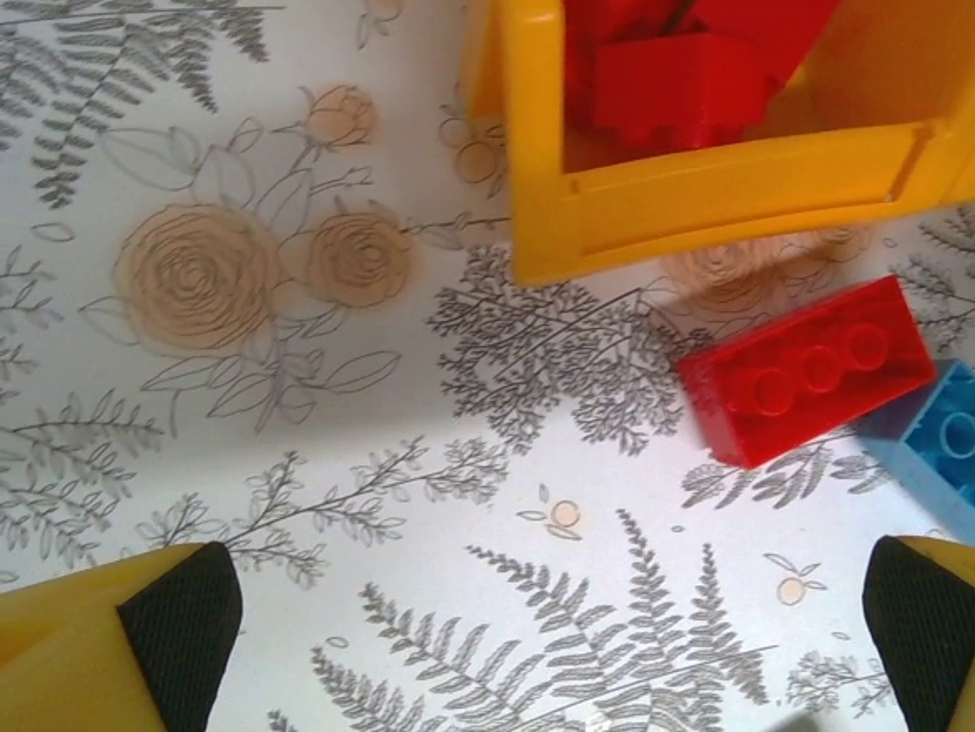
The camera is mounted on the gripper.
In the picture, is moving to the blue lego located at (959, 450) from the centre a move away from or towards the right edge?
Towards
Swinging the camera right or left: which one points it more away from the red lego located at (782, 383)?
Left
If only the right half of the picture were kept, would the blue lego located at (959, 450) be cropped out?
No
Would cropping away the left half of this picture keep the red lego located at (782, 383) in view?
Yes
